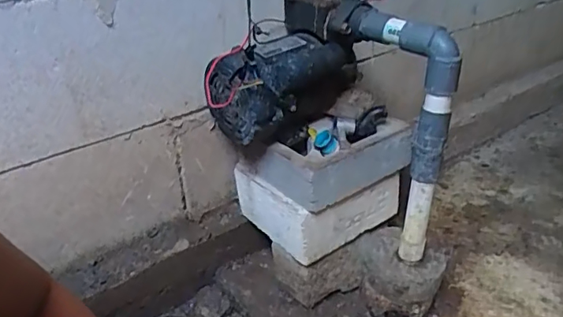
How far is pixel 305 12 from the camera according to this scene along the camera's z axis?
2.495 ft

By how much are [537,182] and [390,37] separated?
0.620 metres

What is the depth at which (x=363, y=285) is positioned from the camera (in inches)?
32.44

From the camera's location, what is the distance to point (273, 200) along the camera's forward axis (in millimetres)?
778

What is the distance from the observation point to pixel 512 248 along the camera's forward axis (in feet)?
3.078

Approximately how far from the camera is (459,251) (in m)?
0.935

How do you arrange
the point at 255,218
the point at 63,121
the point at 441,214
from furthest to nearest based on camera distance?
the point at 441,214 → the point at 255,218 → the point at 63,121

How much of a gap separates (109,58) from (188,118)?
151 millimetres

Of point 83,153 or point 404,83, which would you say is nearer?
point 83,153

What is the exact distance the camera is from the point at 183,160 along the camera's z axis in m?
0.810

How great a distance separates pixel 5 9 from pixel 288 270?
0.534 m

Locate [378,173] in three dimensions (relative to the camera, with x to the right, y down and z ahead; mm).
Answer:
(146, 23, 779)

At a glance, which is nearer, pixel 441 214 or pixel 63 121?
pixel 63 121

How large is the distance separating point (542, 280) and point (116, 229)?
700 mm

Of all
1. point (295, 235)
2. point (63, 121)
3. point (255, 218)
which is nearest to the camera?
point (63, 121)

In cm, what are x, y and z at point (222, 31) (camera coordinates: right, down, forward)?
(-8.7, -18.8, 75.9)

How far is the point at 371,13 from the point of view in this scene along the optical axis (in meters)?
0.703

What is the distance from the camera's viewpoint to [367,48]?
2.824ft

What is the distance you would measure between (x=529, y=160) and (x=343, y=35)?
674mm

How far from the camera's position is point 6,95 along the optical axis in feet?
2.017

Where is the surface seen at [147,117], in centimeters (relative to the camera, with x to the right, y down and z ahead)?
(-19.4, -5.9, 74.0)

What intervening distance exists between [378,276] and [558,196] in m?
0.530
